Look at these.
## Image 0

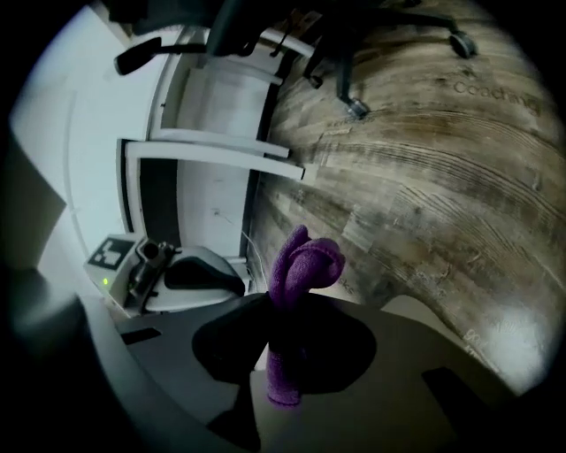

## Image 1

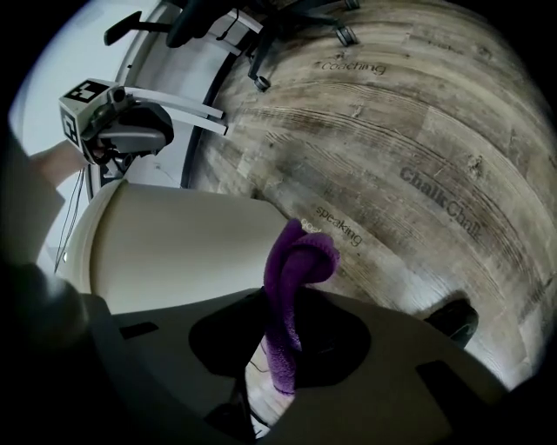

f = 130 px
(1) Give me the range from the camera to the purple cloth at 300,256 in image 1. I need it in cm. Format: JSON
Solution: {"answer_cm": 9.6}
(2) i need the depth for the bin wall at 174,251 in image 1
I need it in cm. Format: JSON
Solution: {"answer_cm": 14.0}
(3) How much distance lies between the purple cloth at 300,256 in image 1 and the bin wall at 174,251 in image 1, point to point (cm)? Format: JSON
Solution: {"answer_cm": 15.8}
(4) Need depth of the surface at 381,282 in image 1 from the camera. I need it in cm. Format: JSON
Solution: {"answer_cm": 20.7}
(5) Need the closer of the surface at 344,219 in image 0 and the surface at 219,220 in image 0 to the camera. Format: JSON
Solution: {"answer": "surface at 344,219 in image 0"}
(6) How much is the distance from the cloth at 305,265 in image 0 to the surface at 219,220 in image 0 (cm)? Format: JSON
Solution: {"answer_cm": 134.7}
